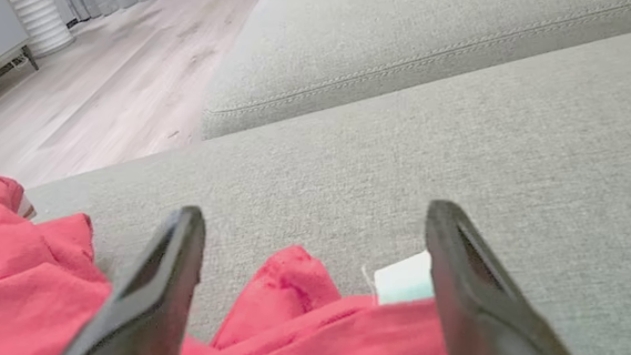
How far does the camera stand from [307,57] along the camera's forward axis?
58.1 cm

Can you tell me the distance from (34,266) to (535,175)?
0.230m

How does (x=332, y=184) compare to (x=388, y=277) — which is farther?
(x=332, y=184)

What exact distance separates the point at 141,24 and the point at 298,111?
271.9cm

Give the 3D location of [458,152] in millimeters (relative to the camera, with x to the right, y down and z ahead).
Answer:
(72, -12, 276)

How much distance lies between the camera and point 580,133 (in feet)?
0.850

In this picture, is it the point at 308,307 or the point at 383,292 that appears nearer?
the point at 383,292

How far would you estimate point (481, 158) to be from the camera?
0.265 m

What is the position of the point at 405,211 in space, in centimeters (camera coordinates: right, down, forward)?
(4.0, 1.5, 24.7)

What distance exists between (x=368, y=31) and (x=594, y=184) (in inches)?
15.17

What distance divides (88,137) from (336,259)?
1656 mm

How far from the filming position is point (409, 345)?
146mm

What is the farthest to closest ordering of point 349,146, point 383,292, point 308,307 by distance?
point 349,146 > point 308,307 > point 383,292

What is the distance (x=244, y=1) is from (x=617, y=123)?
2556 millimetres

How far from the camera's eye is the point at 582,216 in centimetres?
21.1

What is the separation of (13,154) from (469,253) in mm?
2028

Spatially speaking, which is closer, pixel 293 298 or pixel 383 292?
pixel 383 292

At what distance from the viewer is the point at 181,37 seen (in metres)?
2.454

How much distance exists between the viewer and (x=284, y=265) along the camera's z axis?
19.9 centimetres

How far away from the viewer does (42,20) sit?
10.071 feet

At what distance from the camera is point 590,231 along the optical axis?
0.669 ft

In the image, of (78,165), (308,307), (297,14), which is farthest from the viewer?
(78,165)

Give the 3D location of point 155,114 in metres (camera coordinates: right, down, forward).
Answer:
(-0.494, -0.193, 1.691)
